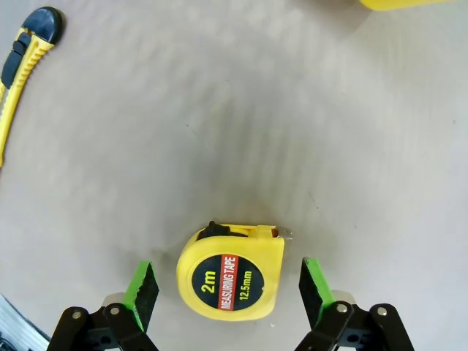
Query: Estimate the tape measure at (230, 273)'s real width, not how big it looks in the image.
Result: 2.1 inches
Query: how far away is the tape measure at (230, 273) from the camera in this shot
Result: 5.3 inches
